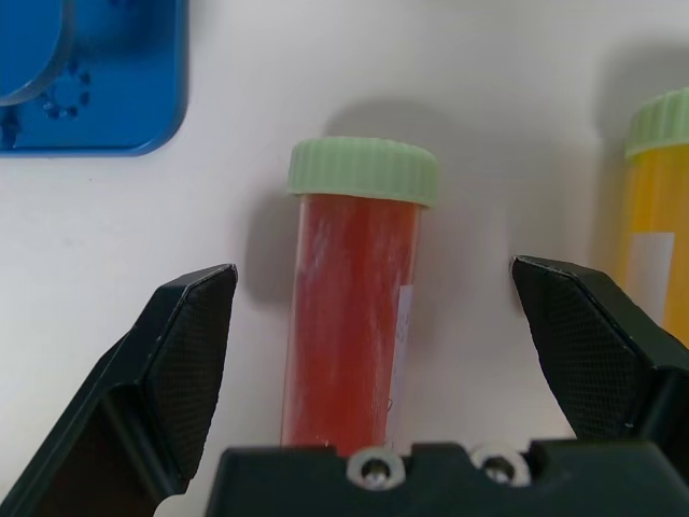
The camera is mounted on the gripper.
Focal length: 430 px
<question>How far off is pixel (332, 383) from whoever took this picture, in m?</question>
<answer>Pixel (332, 383) appears at a camera distance of 0.097 metres.</answer>
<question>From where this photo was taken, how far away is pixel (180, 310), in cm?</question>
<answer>Along the camera's viewing axis, pixel (180, 310) is 7.3 centimetres out.</answer>
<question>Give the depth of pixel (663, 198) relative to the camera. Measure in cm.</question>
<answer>The camera is separated from pixel (663, 198) by 9.3 centimetres.</answer>
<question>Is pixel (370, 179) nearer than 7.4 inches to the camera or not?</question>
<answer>yes</answer>
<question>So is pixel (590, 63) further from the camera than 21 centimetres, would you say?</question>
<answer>no</answer>
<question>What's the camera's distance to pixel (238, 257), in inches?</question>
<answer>The depth of pixel (238, 257) is 4.6 inches.</answer>
